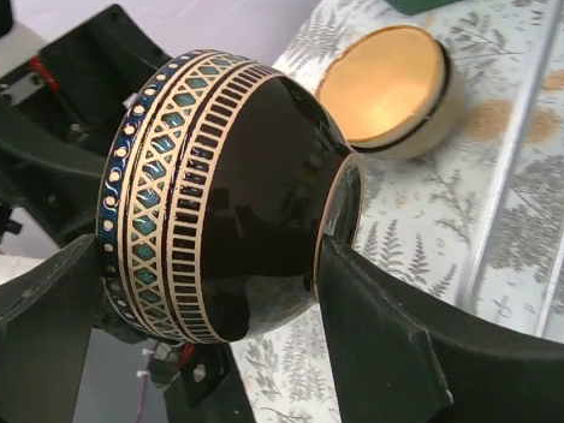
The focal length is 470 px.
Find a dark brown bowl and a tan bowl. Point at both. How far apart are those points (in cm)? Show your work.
Dark brown bowl: at (226, 194), depth: about 13.3 cm
Tan bowl: at (389, 90), depth: about 38.3 cm
Gap in the image plane: about 16.0 cm
Depth gap = 38.3 - 13.3 = 25.0 cm
Total distance = sqrt(gap in the image plane^2 + depth gap^2) = sqrt(16.0^2 + 25.0^2) = 29.7 cm
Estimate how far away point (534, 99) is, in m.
0.26
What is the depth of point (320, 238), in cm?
14.6
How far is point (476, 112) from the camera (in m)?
0.40
